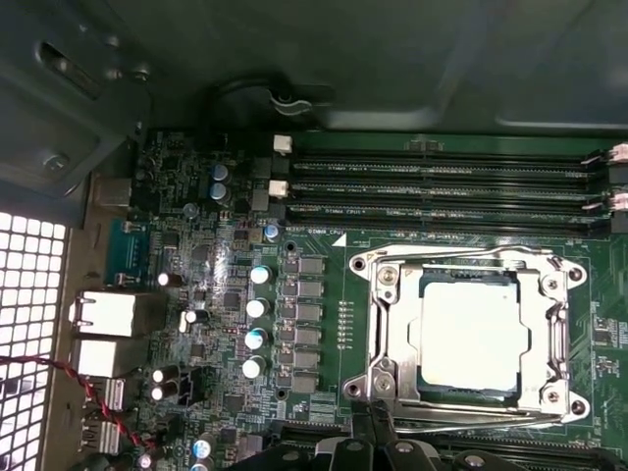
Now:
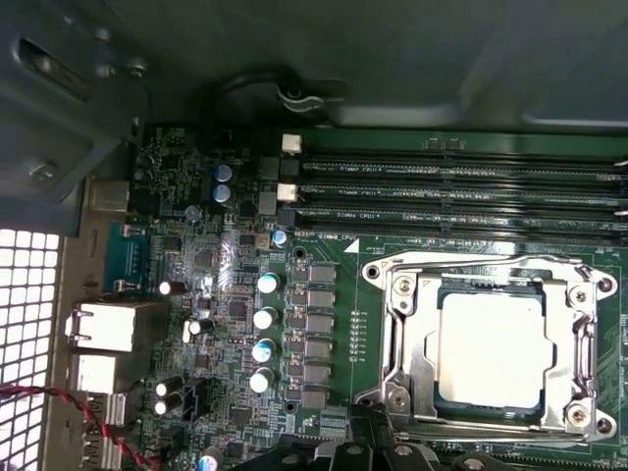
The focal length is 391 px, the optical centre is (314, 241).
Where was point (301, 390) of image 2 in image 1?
[292, 376]
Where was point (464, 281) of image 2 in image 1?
[444, 271]
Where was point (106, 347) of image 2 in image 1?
[107, 332]
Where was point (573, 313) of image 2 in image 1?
[546, 300]
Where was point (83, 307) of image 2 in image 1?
[86, 295]
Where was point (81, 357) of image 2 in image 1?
[83, 342]
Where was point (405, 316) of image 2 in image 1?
[389, 304]
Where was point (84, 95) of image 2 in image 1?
[94, 94]
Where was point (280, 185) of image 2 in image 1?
[271, 182]
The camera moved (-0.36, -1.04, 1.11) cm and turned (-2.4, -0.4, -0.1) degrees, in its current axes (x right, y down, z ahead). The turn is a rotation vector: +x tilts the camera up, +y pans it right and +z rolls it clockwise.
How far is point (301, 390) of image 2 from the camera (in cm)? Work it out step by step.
Same point in image 1: (292, 376)
Lens distortion: small
Corrected for the turn = (292, 376) rotated by (2.4, 0.4, 0.1) degrees = (295, 358)
Shift in y = 358 − 390 = -32 px
Pixels from centre = 358 − 241 = 117 px
Depth = (focal length × move down − pixels from centre × move ahead) ÷ shift = (391 × (-1.04) − 117 × 1.11) ÷ (-32) = (-406.64 − 129.87) ÷ (-32) = -536.51 ÷ (-32) = 16.8 cm
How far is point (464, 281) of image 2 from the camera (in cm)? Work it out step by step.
Same point in image 1: (444, 271)
Lens distortion: small
Corrected for the turn = (444, 271) rotated by (2.4, 0.4, 0.1) degrees = (447, 255)
Shift in y = 255 − 281 = -26 px
Pixels from centre = 255 − 241 = 14 px
Depth = (focal length × move down − pixels from centre × move ahead) ÷ shift = (391 × (-1.04) − 14 × 1.11) ÷ (-26) = (-406.64 − 15.54) ÷ (-26) = -422.18 ÷ (-26) = 16.2 cm
